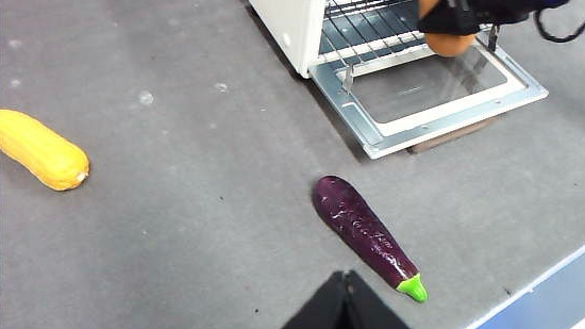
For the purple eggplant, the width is 4.0 centimeters.
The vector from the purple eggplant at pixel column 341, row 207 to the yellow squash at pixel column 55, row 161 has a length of 28.6 centimeters.
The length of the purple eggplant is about 16.2 centimeters.
